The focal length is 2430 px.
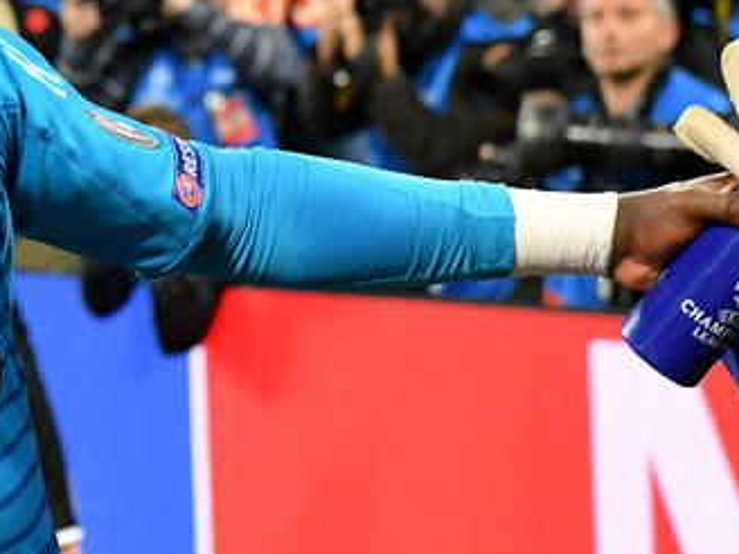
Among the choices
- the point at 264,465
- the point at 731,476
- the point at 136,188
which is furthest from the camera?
the point at 264,465

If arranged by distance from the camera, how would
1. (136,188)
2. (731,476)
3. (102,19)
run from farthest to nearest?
(102,19) > (731,476) > (136,188)

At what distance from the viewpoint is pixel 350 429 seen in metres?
5.34

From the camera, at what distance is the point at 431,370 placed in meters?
5.13

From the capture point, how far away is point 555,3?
675 centimetres

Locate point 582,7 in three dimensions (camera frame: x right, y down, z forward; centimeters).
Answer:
(53, -67, 613)

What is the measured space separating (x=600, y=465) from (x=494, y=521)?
319 millimetres

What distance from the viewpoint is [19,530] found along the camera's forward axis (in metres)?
2.28

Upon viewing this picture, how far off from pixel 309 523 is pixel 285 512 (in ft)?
0.32

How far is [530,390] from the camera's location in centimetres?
492

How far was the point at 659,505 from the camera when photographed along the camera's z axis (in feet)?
15.3

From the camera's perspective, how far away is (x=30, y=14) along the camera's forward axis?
27.2 feet

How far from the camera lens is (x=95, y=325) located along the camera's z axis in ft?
20.1

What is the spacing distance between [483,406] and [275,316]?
2.29 ft

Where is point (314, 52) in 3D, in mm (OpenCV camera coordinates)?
(-163, -664, 7223)

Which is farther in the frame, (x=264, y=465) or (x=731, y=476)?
(x=264, y=465)

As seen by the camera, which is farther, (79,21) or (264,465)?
(79,21)

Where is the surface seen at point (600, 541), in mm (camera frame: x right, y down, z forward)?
(441, 510, 4802)

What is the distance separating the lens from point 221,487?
573cm

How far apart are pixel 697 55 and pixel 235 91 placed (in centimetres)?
154

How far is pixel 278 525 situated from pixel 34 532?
324cm

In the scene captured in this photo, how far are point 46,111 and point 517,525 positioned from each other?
2.76m
